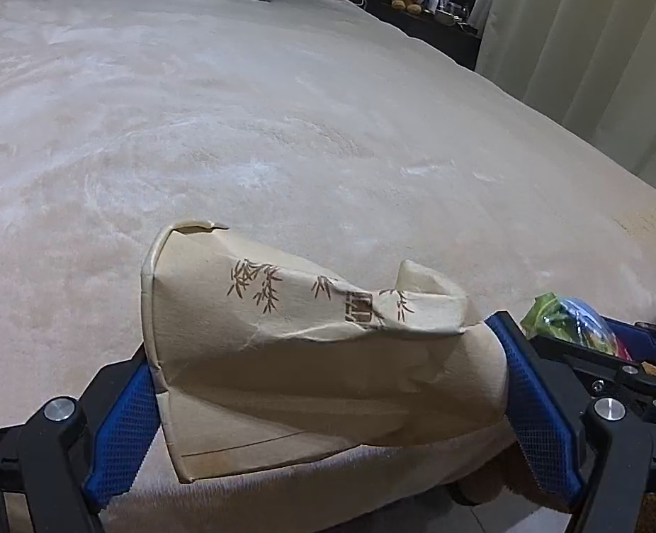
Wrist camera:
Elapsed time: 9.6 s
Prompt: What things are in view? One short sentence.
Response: A crumpled beige paper cup with brown leaf prints, black and blue gripper fingers, a colorful plastic-wrapped item, a pale fuzzy surface and a light curtain are in view.

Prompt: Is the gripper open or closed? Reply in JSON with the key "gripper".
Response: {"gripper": "open"}

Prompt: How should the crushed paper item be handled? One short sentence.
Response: Grip it gently from both sides so it doesn't crumple further.

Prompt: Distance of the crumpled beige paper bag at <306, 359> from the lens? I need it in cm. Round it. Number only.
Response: 9

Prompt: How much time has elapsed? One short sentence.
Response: The elapsed time is 9.6 s.

